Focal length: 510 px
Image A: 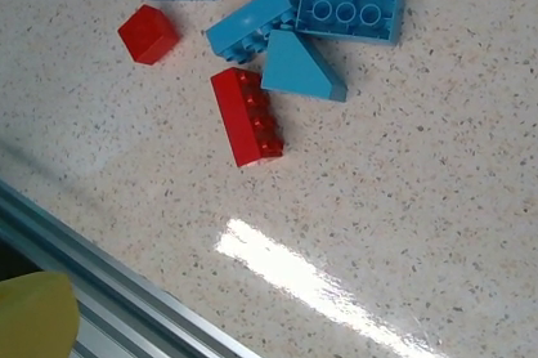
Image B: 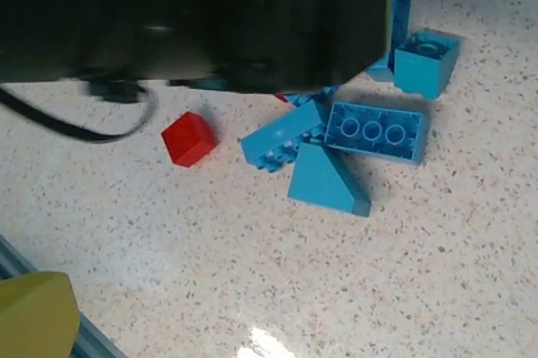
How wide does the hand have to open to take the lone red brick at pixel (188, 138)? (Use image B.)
3.8 cm
